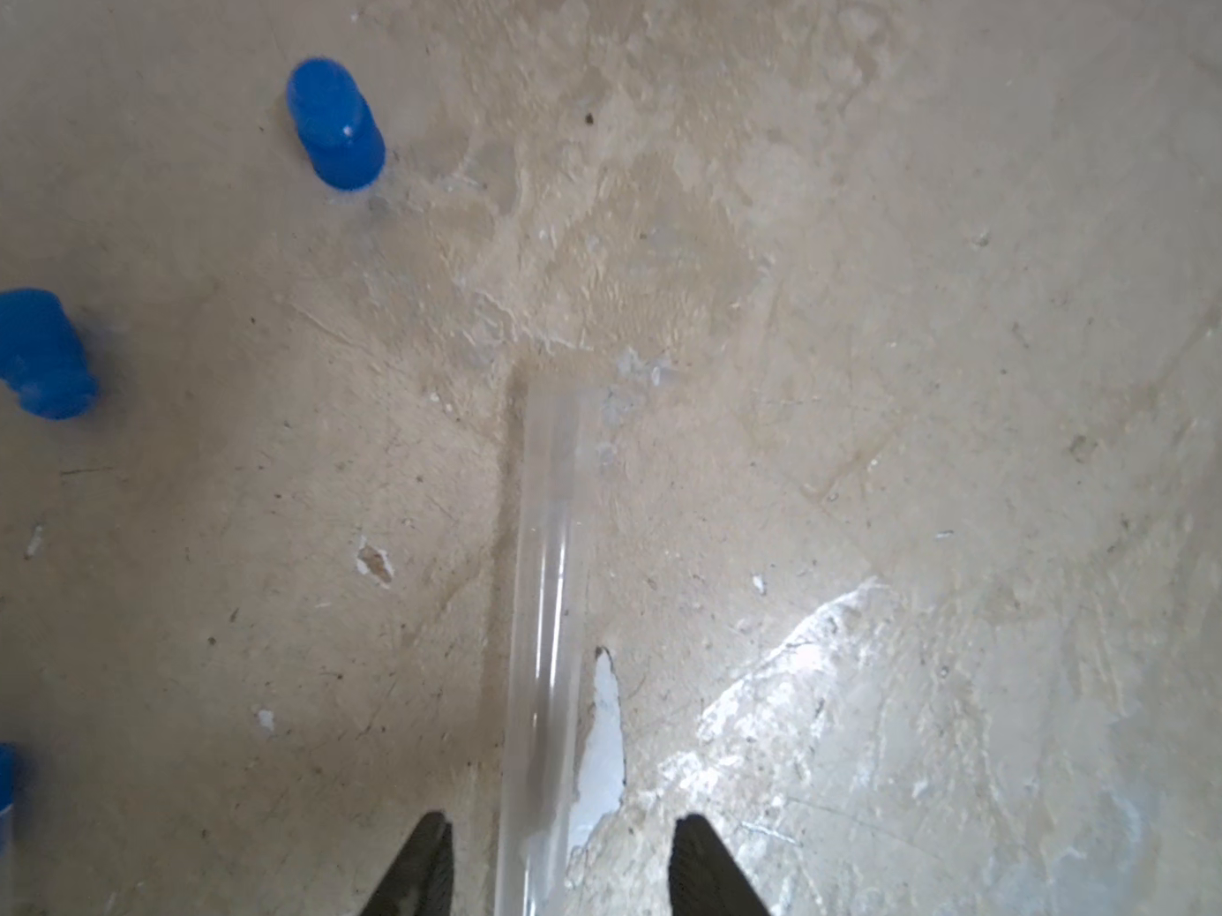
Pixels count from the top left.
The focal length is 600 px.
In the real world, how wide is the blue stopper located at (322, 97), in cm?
Approximately 1.4 centimeters.
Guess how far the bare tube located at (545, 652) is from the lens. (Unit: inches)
About 5.1 inches from the camera.
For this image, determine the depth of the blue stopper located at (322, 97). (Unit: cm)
11.3 centimeters.
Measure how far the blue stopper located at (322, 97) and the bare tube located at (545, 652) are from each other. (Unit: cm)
Close to 11.2 centimeters.
